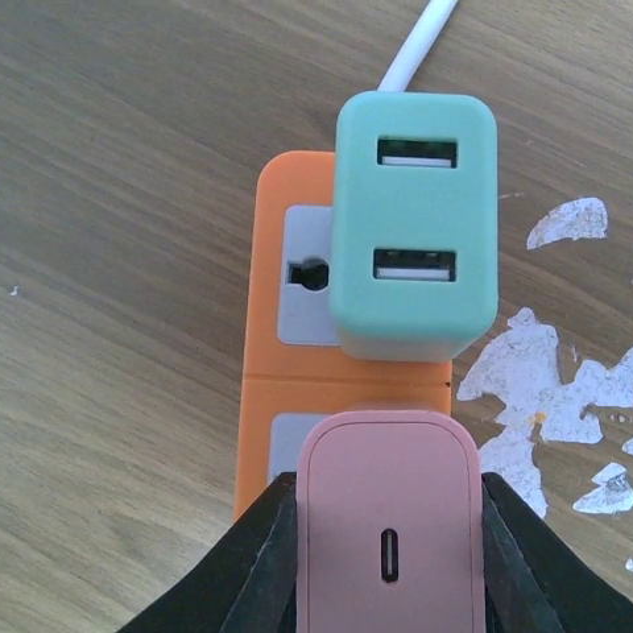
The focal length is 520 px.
In this shot, the vertical image direction of the orange power strip with respect to the plug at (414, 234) is down.
With respect to the orange power strip, the plug is positioned to the right in the frame.
